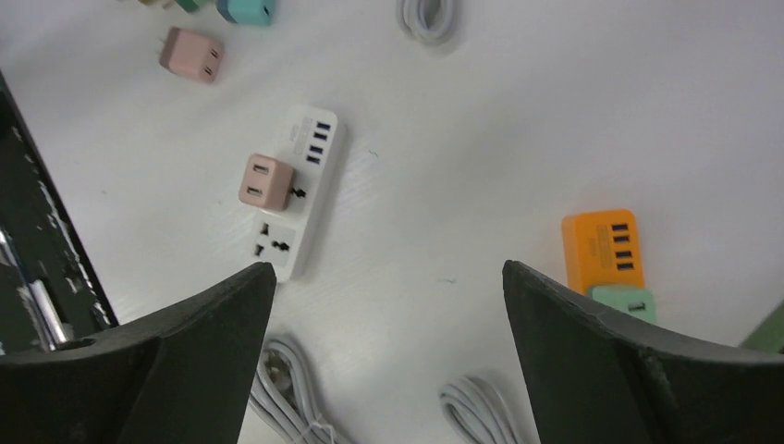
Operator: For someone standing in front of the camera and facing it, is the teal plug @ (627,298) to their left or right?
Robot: left
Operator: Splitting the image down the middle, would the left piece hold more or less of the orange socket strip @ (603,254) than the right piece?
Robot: less
